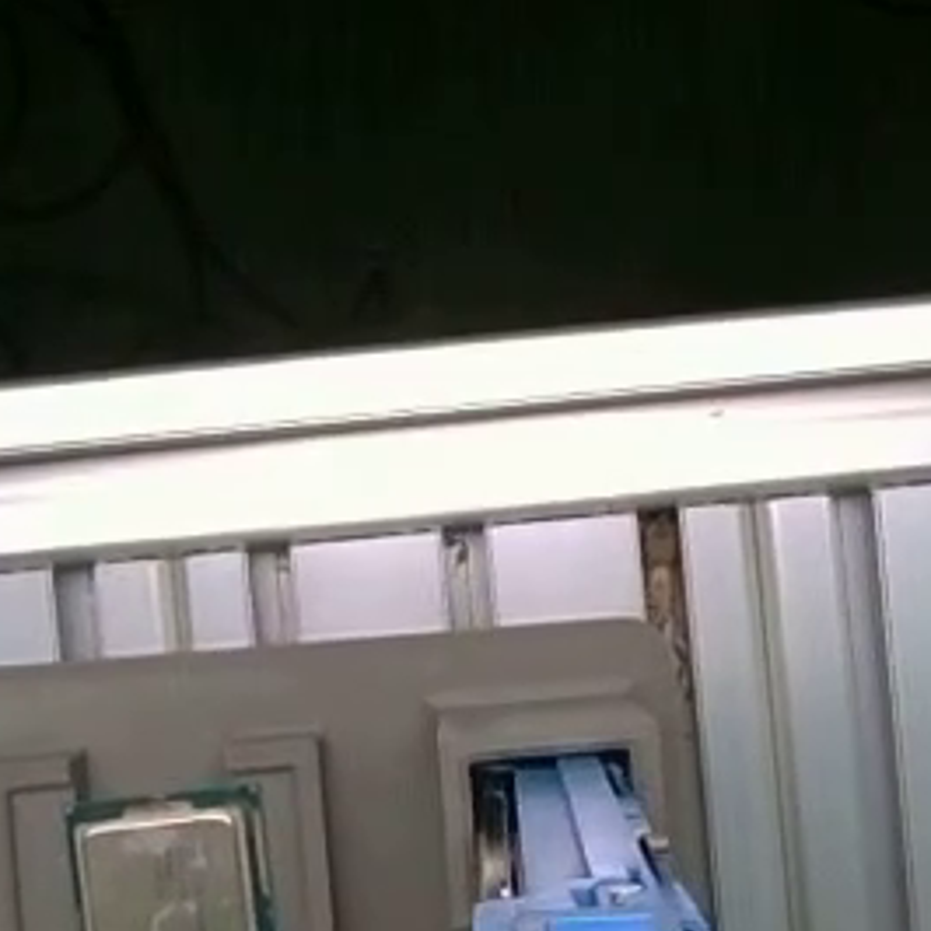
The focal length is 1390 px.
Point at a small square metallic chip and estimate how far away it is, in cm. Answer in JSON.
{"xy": [169, 880], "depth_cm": 26.1}
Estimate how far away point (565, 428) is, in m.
0.284
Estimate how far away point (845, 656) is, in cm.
28.4
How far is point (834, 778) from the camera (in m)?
0.284
